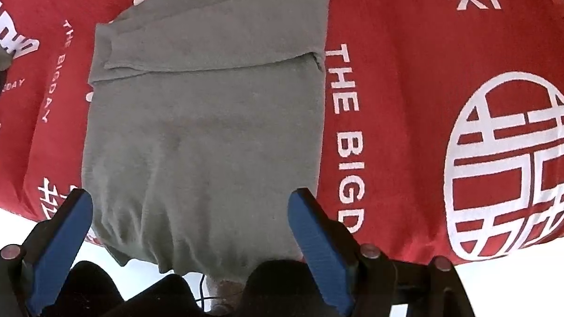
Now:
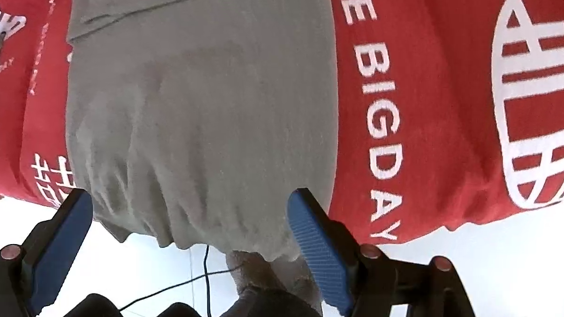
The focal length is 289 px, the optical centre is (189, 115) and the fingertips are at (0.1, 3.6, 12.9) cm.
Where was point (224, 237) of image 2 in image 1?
[218, 269]
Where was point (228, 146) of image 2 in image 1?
[230, 200]
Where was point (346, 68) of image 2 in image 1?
[328, 150]
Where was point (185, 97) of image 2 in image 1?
[198, 157]
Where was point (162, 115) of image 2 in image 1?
[178, 170]
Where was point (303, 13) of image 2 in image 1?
[302, 102]
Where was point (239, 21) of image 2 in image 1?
[250, 100]
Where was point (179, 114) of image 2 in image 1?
[192, 170]
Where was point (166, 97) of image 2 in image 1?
[183, 155]
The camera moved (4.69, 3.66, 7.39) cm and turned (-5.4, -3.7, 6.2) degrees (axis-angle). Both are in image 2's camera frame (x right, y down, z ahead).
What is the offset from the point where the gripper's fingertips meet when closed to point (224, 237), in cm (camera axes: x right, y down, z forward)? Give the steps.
In image 1: (218, 269)
Lens distortion: too large to triangulate
Depth: about 31.7 cm
Right of the camera: about 4.2 cm
Down from the camera: about 14.4 cm
From the fingertips = (right, down, depth) - fingertips = (4.2, 14.4, 31.7) - (0.1, 3.6, 12.9) = (4.1, 10.8, 18.8) cm
Would closing now pinch that exact spot? no
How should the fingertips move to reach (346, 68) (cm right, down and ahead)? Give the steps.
In image 1: (328, 150)
Lens distortion: too large to triangulate
Depth: about 23.7 cm
Right of the camera: about 14.6 cm
Down from the camera: about -4.4 cm
From the fingertips = (right, down, depth) - fingertips = (14.6, -4.4, 23.7) - (0.1, 3.6, 12.9) = (14.5, -8.0, 10.8) cm
Would closing now pinch that exact spot? no
